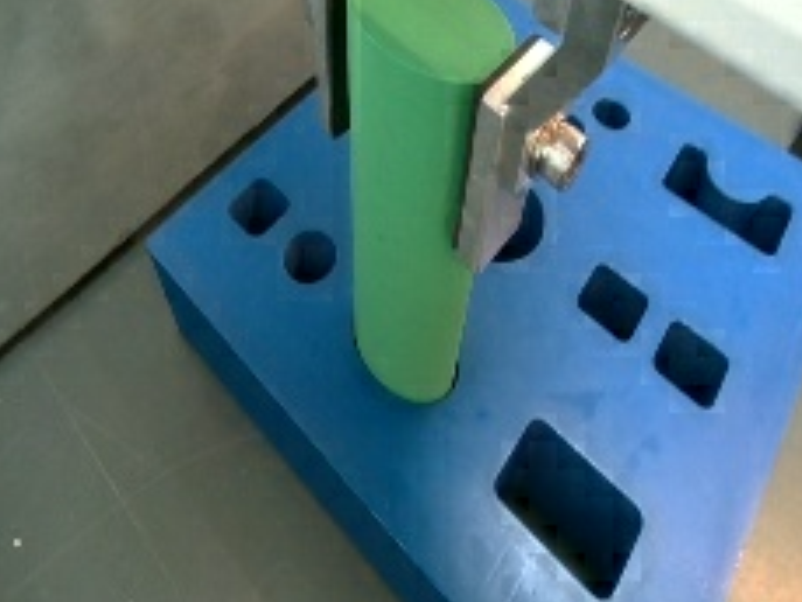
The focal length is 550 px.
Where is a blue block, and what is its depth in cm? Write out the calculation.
Position in the image: (572, 526)
Edge pixels: (348, 528), (795, 162)
Size in the image = √((795 − 348)² + (528 − 162)²) = 578 px
Actual size ≈ 24.3 cm
Depth = focal length × actual size ÷ size in the image = 550 × 24.3 ÷ 578 = 23.1 cm
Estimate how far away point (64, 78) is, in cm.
28.1
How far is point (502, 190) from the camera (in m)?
0.128
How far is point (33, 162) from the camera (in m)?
0.274
